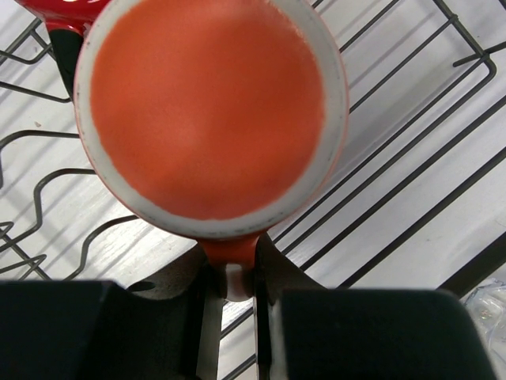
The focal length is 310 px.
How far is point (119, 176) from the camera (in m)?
0.07
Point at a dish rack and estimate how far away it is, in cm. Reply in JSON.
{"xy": [27, 261], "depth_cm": 22.6}
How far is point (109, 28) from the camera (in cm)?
7.1
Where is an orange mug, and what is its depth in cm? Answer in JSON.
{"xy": [211, 102], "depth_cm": 7.2}
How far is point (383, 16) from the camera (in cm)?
20.1
